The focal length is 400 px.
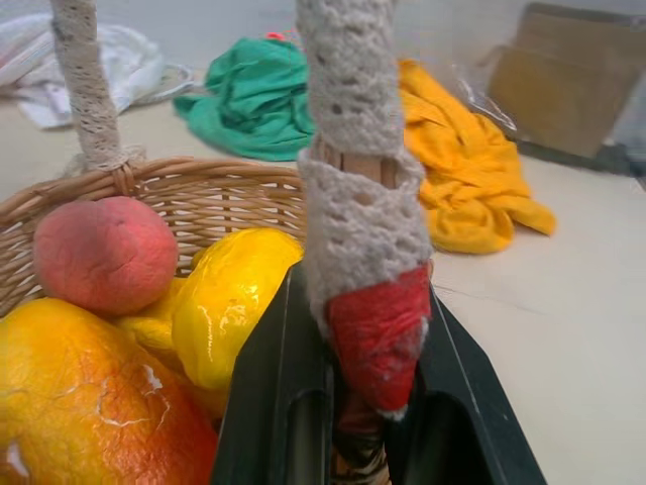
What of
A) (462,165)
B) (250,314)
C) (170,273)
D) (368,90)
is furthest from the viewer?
(462,165)

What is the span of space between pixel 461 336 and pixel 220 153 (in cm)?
46.7

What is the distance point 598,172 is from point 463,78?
0.225 meters

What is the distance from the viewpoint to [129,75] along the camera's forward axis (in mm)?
539

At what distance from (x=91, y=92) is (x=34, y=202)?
62mm

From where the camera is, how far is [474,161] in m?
0.447

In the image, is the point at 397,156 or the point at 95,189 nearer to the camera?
the point at 397,156

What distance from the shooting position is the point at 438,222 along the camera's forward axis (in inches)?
13.93

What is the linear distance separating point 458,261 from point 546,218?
0.112 metres

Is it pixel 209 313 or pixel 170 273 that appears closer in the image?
pixel 209 313

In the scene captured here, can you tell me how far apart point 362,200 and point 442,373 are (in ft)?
0.096

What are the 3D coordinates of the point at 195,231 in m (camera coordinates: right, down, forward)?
(-0.070, -0.006, 0.231)

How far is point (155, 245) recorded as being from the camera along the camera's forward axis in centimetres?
18.2

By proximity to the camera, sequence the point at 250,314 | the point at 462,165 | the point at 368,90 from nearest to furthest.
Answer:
the point at 368,90, the point at 250,314, the point at 462,165

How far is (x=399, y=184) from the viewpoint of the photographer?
61 millimetres

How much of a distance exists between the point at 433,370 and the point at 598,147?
1.974 ft

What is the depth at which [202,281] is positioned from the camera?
0.464 ft

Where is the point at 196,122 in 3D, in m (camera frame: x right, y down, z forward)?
(-0.161, -0.158, 0.530)

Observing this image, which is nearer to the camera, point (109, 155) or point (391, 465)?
point (391, 465)

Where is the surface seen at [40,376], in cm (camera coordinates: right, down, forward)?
(-8.9, 4.3, 12.7)

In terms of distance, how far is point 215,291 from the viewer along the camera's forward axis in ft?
0.445

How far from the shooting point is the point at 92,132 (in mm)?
196

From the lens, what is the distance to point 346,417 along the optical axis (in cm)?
6.6
